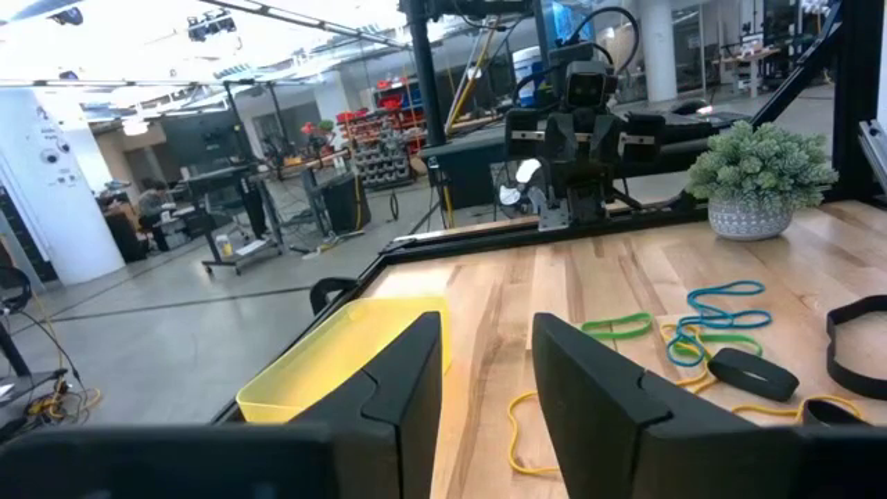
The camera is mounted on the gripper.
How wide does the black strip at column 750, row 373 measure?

around 2.2 cm

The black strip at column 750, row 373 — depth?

around 27.0 cm

